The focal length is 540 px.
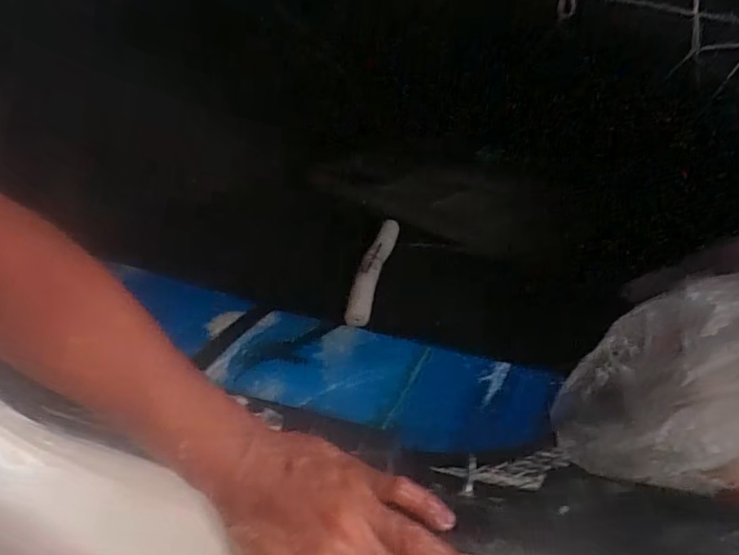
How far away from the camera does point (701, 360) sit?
0.456m

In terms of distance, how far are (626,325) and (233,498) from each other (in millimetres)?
381

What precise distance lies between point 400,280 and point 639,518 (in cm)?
120.7

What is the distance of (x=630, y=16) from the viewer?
35.51 inches

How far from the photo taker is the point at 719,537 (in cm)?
33.6

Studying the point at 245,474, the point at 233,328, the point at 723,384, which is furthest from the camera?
the point at 233,328

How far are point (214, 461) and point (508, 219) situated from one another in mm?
1257

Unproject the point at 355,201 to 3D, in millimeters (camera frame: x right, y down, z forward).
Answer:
(-30, -161, 1134)

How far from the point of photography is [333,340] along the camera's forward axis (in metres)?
0.595

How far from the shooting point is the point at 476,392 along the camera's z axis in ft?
1.728

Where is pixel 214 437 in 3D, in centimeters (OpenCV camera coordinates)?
(-9.8, 10.0, 33.8)

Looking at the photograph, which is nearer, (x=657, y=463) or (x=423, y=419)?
(x=657, y=463)

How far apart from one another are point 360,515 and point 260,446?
0.256 feet

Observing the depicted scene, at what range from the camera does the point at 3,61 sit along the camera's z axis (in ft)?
2.671

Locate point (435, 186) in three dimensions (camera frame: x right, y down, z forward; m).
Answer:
(0.146, -0.200, 1.182)

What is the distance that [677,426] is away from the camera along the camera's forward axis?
40.0cm

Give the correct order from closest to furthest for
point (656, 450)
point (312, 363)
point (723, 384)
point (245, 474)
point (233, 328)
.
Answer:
1. point (245, 474)
2. point (656, 450)
3. point (723, 384)
4. point (312, 363)
5. point (233, 328)

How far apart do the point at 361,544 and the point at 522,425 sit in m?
0.228

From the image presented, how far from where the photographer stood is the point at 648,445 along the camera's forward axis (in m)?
0.405

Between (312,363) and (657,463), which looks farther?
(312,363)

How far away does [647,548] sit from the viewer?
0.335m

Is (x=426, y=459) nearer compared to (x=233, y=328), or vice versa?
(x=426, y=459)

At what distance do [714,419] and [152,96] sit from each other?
2.864ft
